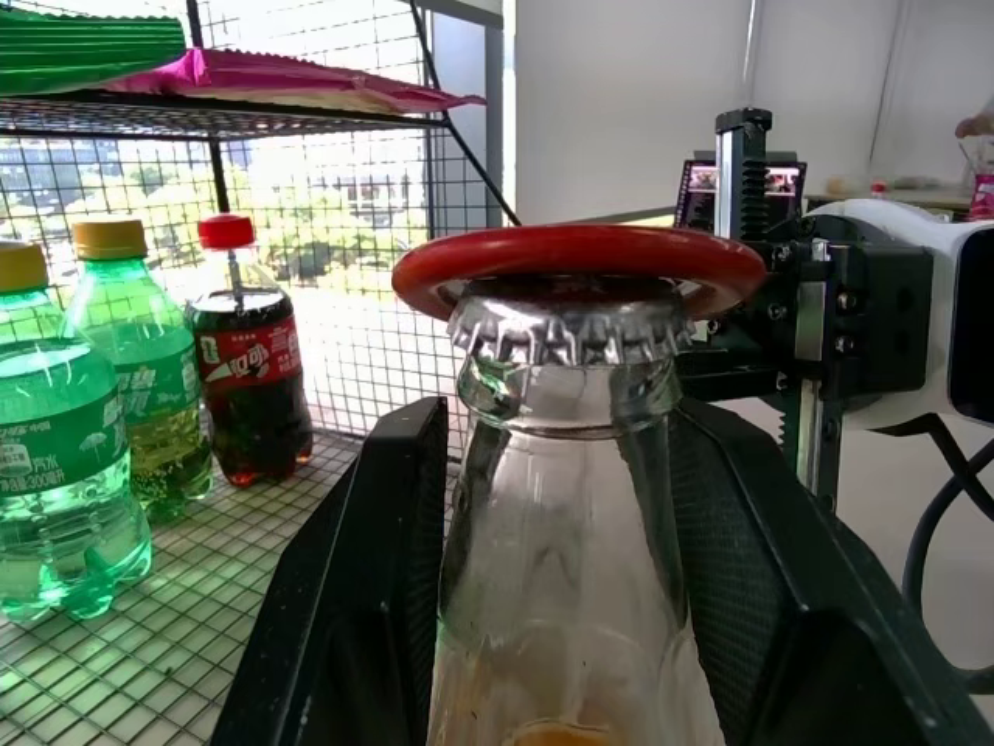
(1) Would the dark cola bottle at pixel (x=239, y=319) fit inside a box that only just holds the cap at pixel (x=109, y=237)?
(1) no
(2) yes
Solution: 1
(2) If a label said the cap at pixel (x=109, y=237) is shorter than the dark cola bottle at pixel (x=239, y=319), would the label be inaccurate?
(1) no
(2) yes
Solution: 1
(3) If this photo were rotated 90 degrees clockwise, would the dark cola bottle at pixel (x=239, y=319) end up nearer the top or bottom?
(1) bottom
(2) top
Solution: 2
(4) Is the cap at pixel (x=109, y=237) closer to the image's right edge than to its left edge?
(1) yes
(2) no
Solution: 2
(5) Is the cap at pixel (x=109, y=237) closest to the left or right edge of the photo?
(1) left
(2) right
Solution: 1
